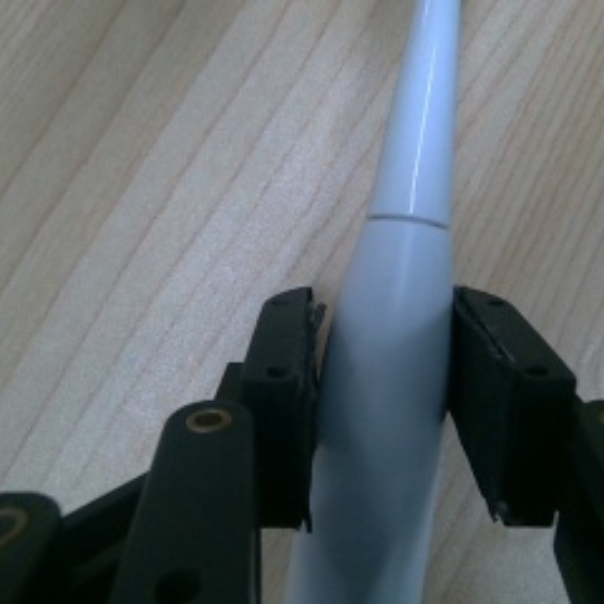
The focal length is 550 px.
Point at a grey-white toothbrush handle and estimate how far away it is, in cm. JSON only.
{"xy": [391, 366], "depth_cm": 8.7}
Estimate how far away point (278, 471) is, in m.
0.076
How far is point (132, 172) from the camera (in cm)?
11.5
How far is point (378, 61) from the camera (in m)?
0.115
